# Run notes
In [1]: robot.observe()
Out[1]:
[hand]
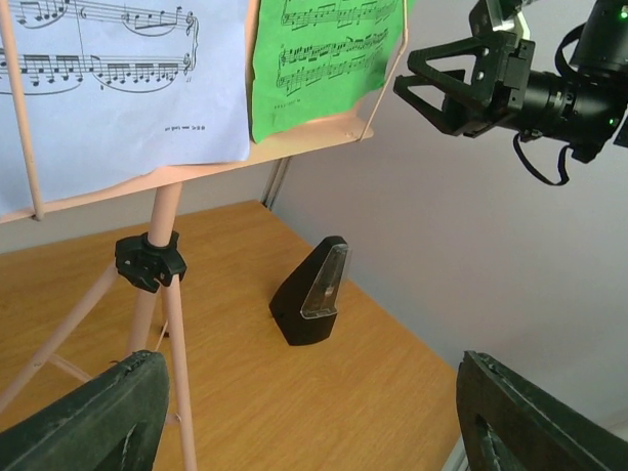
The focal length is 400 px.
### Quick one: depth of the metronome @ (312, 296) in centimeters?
68.3 centimetres

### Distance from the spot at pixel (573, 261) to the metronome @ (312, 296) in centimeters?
45.1 centimetres

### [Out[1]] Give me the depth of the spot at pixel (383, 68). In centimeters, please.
38.4 centimetres

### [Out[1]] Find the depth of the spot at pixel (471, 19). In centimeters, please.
40.5 centimetres

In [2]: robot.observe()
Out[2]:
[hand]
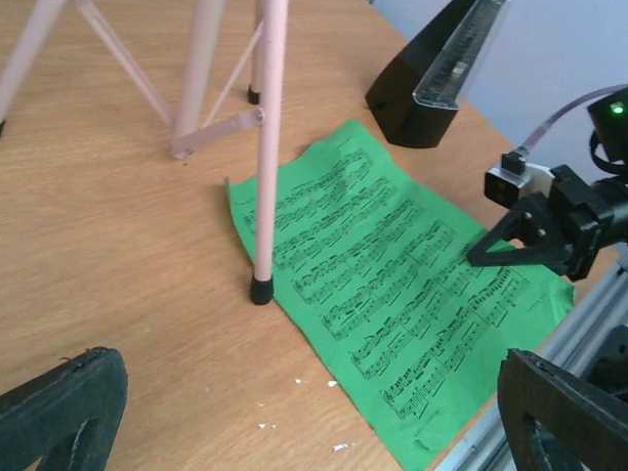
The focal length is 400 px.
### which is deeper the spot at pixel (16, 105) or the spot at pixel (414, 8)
the spot at pixel (414, 8)

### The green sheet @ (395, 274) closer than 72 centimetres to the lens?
yes

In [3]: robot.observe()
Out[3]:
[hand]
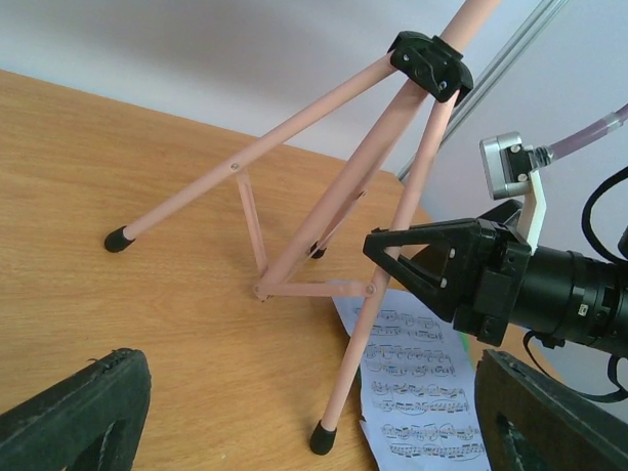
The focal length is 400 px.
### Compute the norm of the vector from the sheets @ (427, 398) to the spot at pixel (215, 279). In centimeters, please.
27.8 centimetres

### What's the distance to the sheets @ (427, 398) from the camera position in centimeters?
46.5 centimetres

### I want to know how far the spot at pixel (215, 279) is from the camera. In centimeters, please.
42.7 centimetres

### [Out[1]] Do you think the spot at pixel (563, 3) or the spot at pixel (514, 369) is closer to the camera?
the spot at pixel (563, 3)

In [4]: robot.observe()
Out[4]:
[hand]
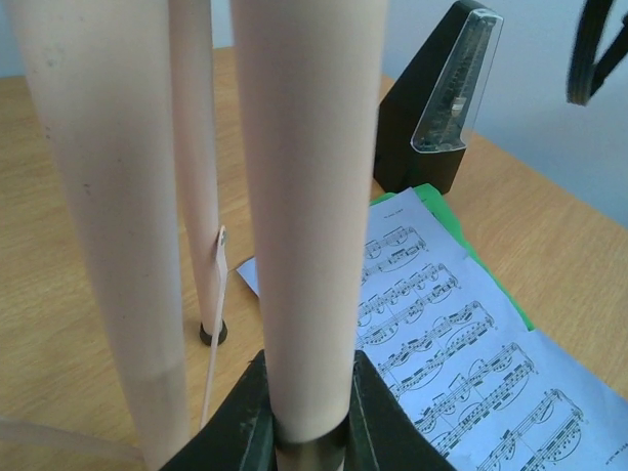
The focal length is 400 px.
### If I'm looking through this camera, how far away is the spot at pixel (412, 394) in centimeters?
30.3 centimetres

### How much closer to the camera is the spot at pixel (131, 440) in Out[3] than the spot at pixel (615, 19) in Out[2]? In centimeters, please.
48.1 centimetres

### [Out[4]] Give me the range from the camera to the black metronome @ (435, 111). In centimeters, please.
41.4 centimetres

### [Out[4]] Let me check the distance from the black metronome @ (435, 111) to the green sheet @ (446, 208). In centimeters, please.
10.2 centimetres

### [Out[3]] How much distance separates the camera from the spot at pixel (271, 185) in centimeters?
63.3 centimetres

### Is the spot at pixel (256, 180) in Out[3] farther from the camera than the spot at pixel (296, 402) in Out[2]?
yes

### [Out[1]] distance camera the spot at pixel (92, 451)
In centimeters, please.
6.5 centimetres

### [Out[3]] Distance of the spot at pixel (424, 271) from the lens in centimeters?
28.9 centimetres

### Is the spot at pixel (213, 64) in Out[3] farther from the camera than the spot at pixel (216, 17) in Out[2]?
yes

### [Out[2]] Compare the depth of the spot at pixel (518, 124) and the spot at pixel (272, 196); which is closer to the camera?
the spot at pixel (272, 196)

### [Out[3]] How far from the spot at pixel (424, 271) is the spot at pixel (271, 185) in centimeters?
38.9 centimetres

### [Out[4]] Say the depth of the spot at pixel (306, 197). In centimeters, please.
4.8 centimetres

